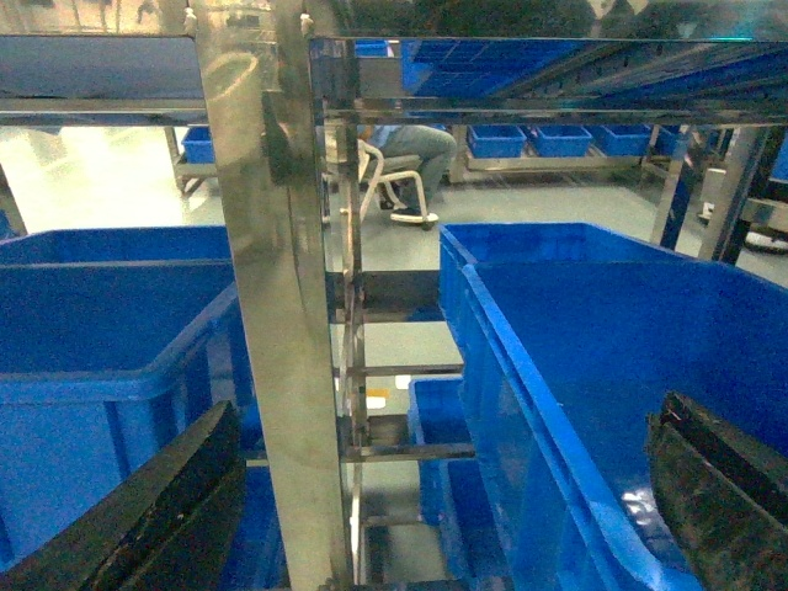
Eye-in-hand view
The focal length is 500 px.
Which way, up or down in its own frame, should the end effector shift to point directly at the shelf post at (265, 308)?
down
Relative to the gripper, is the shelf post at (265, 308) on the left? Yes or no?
yes
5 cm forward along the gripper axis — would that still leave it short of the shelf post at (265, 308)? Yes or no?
yes
